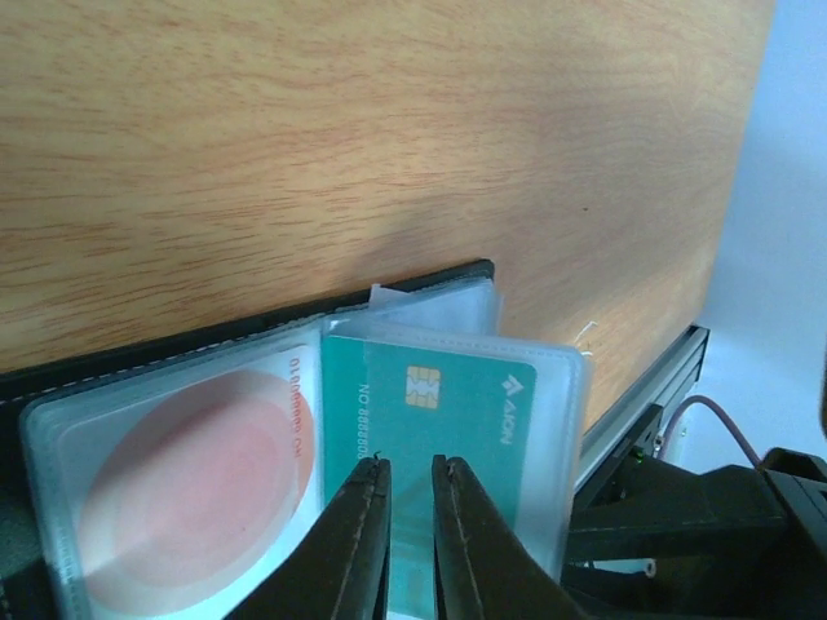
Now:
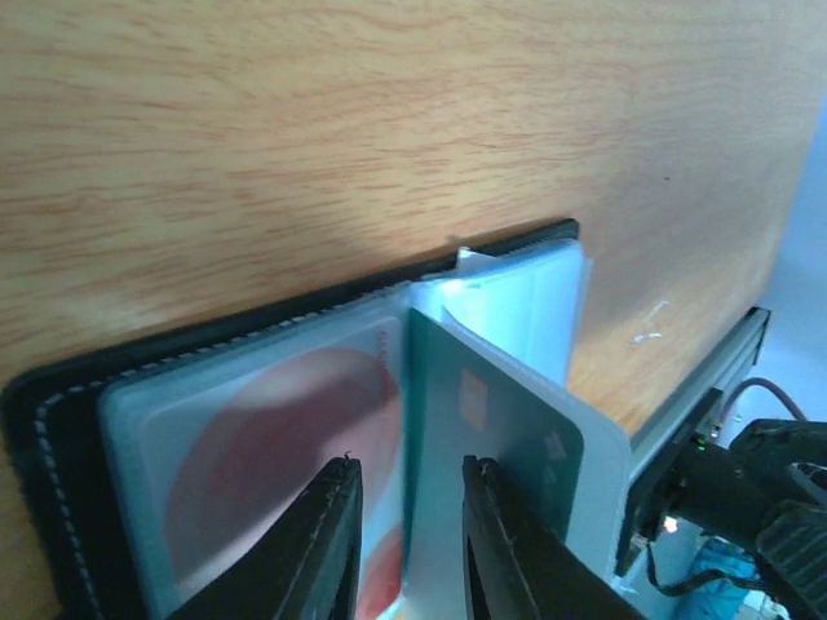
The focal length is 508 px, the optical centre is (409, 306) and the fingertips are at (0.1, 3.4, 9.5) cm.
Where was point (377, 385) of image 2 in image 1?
[291, 407]
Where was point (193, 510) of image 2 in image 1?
[108, 517]
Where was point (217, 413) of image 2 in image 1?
[134, 427]
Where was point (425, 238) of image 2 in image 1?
[338, 267]
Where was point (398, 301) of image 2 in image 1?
[311, 331]
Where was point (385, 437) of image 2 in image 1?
[299, 456]
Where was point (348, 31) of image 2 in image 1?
[255, 91]
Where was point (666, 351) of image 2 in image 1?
[599, 369]
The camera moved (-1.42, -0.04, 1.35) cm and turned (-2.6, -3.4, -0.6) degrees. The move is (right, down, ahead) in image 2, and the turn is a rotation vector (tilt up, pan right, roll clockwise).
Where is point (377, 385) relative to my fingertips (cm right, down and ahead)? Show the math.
In image 1: (291, 407)
Lens distortion: small
With the camera's turn undone = (291, 407) rotated by (2.6, 3.4, 0.6) degrees = (322, 381)
Shift in x = 322 − 377 = -55 px
Pixels from centre = 322 − 409 = -87 px
Depth = (focal length × move right − pixels from centre × move ahead) / shift = (508 × (-1.42) − (-87) × 1.35) / (-55) = (-721.36 − (-117.45)) / (-55) = -603.91 / (-55) = 11.0 cm
Right of the camera = (x − centre x) × depth / focal length = (377 − 409) × 11.0 / 508 = -0.7 cm
Down from the camera = (y − centre y) × depth / focal length = (385 − 306) × 11.0 / 508 = 1.7 cm
From the fingertips = (right, down, depth) − fingertips = (-0.7, 1.7, 11.0) − (0.1, 3.4, 9.5) = (-0.8, -1.7, 1.5) cm
Between the fingers? no
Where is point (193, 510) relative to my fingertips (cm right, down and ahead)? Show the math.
In image 1: (108, 517)
Lens distortion: small
With the camera's turn undone = (108, 517) rotated by (2.6, 3.4, 0.6) degrees = (150, 481)
Shift in x = 150 − 193 = -43 px
Pixels from centre = 150 − 409 = -259 px
Depth = (focal length × move right − pixels from centre × move ahead) / shift = (508 × (-1.42) − (-259) × 1.35) / (-43) = (-721.36 − (-349.65)) / (-43) = -371.71 / (-43) = 8.6 cm
Right of the camera = (x − centre x) × depth / focal length = (193 − 409) × 8.6 / 508 = -3.7 cm
Down from the camera = (y − centre y) × depth / focal length = (510 − 306) × 8.6 / 508 = 3.5 cm
From the fingertips = (right, down, depth) − fingertips = (-3.7, 3.5, 8.6) − (0.1, 3.4, 9.5) = (-3.8, 0.1, -0.9) cm
Between the fingers? maybe
